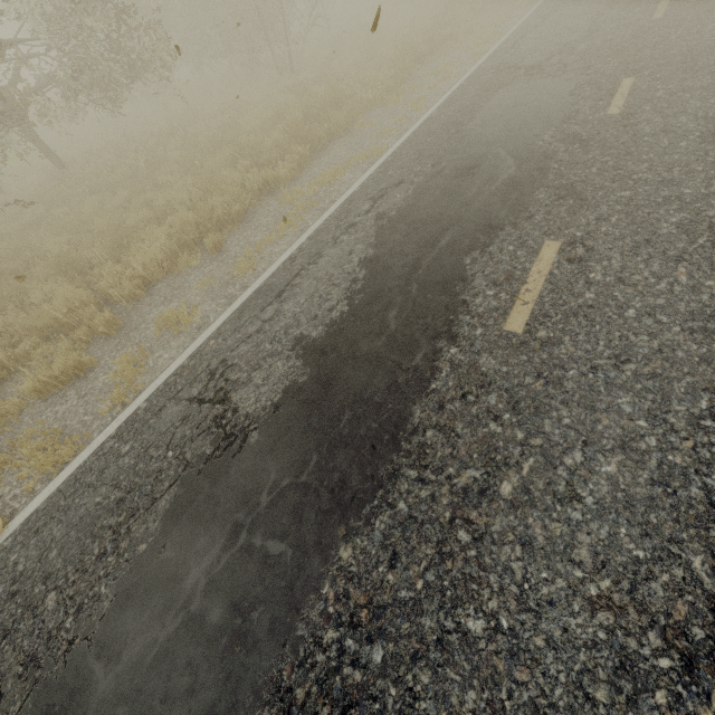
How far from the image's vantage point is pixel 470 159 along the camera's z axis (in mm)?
5977

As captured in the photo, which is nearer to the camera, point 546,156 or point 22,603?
point 22,603

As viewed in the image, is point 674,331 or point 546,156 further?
point 546,156

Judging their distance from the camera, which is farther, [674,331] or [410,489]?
[674,331]

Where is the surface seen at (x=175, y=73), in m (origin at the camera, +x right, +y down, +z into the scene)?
(-10.39, -16.27, 20.45)

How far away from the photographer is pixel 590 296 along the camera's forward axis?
11.6 ft

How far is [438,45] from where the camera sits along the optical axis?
12.1 meters

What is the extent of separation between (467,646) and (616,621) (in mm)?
853

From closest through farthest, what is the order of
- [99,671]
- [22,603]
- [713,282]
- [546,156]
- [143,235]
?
1. [99,671]
2. [22,603]
3. [713,282]
4. [546,156]
5. [143,235]

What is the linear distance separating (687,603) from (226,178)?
904cm

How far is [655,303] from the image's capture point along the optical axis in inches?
130

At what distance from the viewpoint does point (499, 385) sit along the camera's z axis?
315 cm

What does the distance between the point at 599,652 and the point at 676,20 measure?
11737mm

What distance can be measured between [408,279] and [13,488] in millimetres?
5226

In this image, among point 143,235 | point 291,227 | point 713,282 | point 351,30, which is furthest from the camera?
point 351,30

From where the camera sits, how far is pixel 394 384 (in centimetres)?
344

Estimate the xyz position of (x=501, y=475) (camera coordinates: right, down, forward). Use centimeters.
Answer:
(108, 88, 268)

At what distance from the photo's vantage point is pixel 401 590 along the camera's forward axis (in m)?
2.37

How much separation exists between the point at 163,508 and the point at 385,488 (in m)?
2.05

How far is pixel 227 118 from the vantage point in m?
11.3

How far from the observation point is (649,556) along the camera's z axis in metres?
2.19

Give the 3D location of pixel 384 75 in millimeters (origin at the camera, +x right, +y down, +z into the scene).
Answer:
(784, -8082, 10242)

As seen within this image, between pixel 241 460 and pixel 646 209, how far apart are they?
5231 mm
